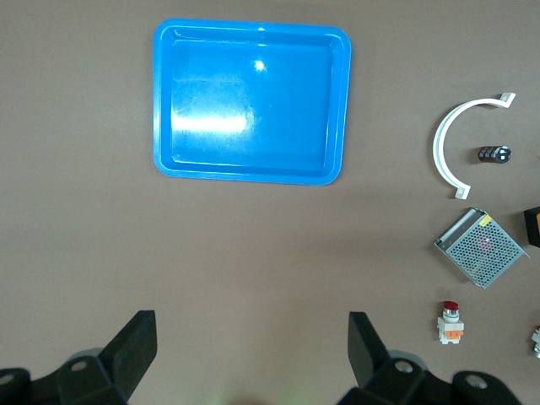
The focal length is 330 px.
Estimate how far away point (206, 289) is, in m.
0.648
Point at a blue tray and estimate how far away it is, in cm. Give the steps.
Pixel: (250, 94)
Edge pixels: (154, 96), (345, 107)
Apparent size = sqrt((345 - 154)**2 + (107 - 96)**2) = 191 px
Real size ~ 33.1 cm
Depth = focal length * real size / apparent size = 330 * 33.1 / 191 = 57.2 cm
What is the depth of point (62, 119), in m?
0.594
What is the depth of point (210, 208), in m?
0.620
